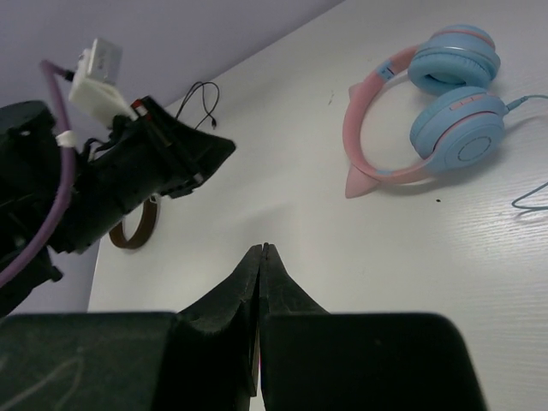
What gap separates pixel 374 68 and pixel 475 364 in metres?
0.36

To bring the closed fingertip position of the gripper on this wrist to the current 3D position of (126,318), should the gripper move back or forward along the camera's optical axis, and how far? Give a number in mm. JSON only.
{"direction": "back", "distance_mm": 116}

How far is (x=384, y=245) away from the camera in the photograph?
400 mm

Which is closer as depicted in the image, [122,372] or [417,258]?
[122,372]

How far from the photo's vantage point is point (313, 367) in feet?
0.10

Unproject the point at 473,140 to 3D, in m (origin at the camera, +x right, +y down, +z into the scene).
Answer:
(0.191, -0.065, 0.324)

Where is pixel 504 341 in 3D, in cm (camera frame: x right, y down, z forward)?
(20.9, 12.2, 30.5)

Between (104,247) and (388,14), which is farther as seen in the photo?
(104,247)

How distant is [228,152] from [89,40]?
48.2 cm

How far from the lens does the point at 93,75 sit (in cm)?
28.3

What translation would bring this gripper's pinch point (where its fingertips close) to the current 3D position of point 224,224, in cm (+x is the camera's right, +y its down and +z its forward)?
(-8.2, 0.9, 43.0)

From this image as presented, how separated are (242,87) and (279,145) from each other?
0.606ft

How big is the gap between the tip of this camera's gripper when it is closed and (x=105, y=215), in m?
0.20

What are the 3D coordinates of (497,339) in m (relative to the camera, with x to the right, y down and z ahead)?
(0.205, 0.121, 0.309)

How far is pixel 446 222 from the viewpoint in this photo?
366 mm

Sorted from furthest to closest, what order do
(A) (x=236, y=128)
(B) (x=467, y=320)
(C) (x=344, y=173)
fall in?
1. (A) (x=236, y=128)
2. (C) (x=344, y=173)
3. (B) (x=467, y=320)

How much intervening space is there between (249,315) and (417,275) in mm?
336

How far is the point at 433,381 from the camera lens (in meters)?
0.03

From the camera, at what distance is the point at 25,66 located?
0.71m

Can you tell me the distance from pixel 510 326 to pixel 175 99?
2.539 ft

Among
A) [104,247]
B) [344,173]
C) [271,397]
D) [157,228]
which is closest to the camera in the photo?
[271,397]

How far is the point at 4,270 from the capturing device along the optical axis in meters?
0.24

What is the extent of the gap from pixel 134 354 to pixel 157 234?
700 mm

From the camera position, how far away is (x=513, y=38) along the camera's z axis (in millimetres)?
378

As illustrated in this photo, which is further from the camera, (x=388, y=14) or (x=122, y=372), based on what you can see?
(x=388, y=14)

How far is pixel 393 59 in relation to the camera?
1.383 feet

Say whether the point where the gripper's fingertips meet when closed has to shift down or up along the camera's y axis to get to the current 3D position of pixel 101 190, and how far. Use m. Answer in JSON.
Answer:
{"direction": "up", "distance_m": 0.034}
